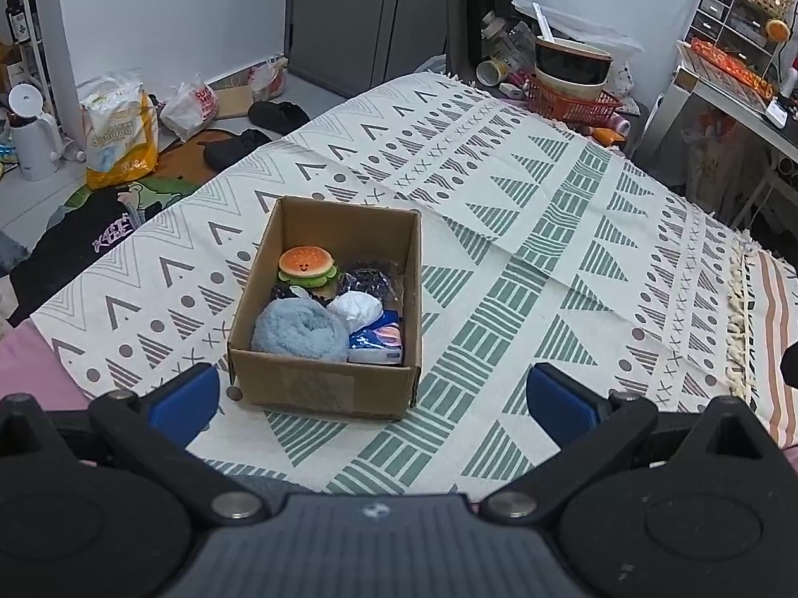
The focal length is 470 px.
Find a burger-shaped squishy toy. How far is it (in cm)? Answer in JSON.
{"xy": [307, 265], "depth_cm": 50.6}
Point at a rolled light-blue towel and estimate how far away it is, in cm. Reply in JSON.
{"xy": [301, 333], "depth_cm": 39.1}
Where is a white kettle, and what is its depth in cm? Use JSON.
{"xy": [32, 131], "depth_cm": 111.0}
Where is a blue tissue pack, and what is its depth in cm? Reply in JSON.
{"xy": [378, 342], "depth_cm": 43.3}
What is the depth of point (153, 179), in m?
1.277
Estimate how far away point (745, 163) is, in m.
0.874
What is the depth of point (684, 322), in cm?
53.9
